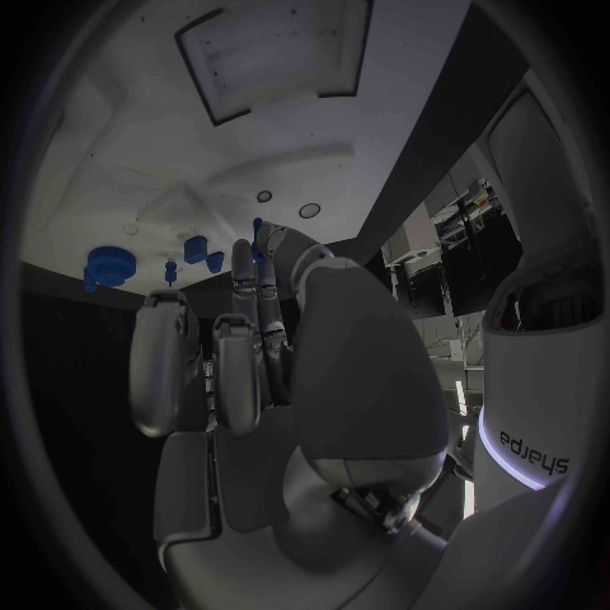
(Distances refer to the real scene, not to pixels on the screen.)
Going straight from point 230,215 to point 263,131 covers 72 mm.
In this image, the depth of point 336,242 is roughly 270 mm.
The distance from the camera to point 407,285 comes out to 1486 mm.
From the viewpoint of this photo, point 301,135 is 89 mm away.
